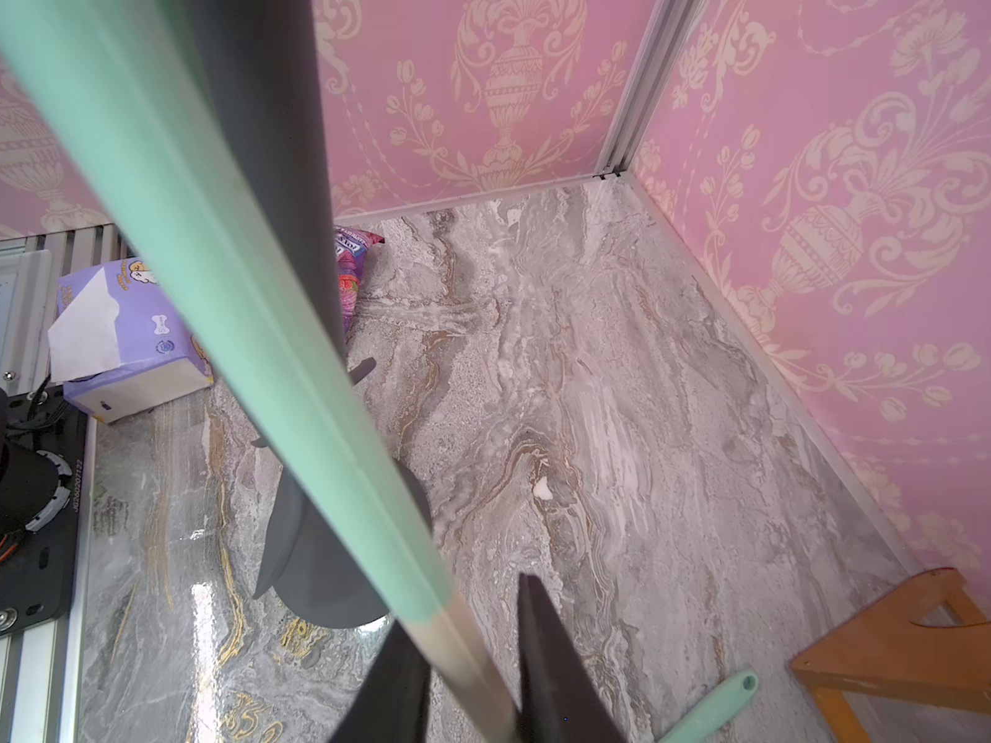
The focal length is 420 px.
Question: How far are the gripper fingertips from the mint-handled utensil at (721, 705) (centimetres)?
Answer: 37 cm.

